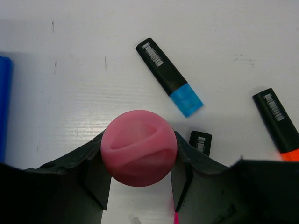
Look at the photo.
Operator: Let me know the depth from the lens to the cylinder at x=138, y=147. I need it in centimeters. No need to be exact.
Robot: Roughly 10 cm.
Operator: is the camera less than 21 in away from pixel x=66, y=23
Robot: Yep
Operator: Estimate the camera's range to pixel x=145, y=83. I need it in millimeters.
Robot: Estimated at 225 mm.
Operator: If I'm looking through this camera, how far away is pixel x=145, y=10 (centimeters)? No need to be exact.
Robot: That's 24 cm.
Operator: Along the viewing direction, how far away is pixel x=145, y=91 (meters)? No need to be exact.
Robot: Maybe 0.22 m.
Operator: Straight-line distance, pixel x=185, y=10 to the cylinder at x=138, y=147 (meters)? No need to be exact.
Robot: They're about 0.21 m apart.
